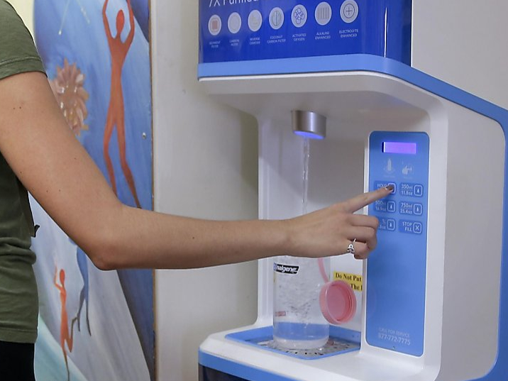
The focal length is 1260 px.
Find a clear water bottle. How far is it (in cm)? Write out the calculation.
Pixel: (299, 305)
Edge pixels: (294, 257), (303, 350)
Apparent span = sqrt((303 - 294)^2 + (350 - 257)^2) = 93 px
Real span ≈ 15.4 cm
Depth = focal length * real span / apparent span = 1260 * 15.4 / 93 = 208.6 cm
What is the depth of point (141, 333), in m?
2.282
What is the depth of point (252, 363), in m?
1.947
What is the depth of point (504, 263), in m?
1.883
